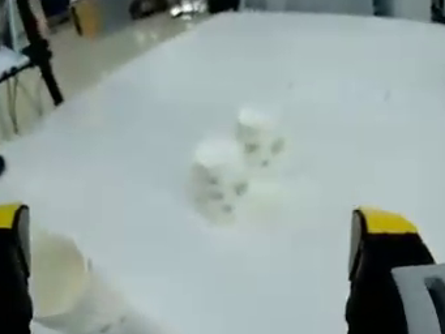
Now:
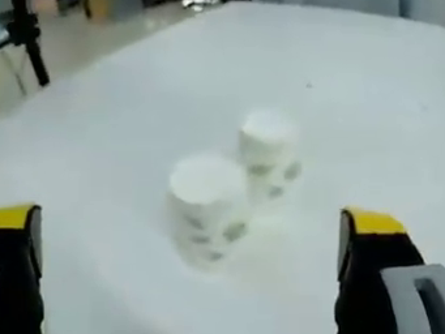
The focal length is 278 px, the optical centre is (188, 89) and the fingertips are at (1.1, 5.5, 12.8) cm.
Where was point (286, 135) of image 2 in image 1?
[274, 124]
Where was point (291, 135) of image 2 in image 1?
[278, 124]
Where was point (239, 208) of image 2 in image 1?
[240, 173]
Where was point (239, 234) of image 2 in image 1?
[241, 192]
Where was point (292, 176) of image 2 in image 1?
[278, 150]
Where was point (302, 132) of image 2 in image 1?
[287, 121]
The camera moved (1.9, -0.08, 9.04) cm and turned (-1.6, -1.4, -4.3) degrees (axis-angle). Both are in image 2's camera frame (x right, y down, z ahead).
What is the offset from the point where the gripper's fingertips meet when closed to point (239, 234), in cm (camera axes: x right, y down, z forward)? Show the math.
Same point in image 1: (241, 192)
Lens distortion: too large to triangulate
Depth ~ 17.0 cm
Right of the camera ~ 3.5 cm
Down from the camera ~ 9.9 cm
Offset = (right, down, depth) - fingertips = (3.5, 9.9, 17.0) - (1.1, 5.5, 12.8) = (2.4, 4.4, 4.2) cm
Between the fingers? no
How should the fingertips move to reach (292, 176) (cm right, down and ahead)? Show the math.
Same point in image 1: (278, 150)
Lens distortion: noticeable, but triangulation still works here
Without the rotation = (278, 150) rotated by (1.6, 1.4, 4.3) degrees = (280, 149)
Shift in y = 149 - 176 = -27 px
Pixels from centre = 149 - 89 = 60 px
Depth = (focal length * move down - pixels from centre * move ahead) / shift = (278 * (-0.08) - 60 * 9.04) / (-27) = (-22.24 - 542.4) / (-27) = -564.64 / (-27) = 20.9 cm
Right of the camera ~ 8.6 cm
Down from the camera ~ 7.2 cm
Offset = (right, down, depth) - fingertips = (8.6, 7.2, 20.9) - (1.1, 5.5, 12.8) = (7.5, 1.7, 8.1) cm
Between the fingers? no
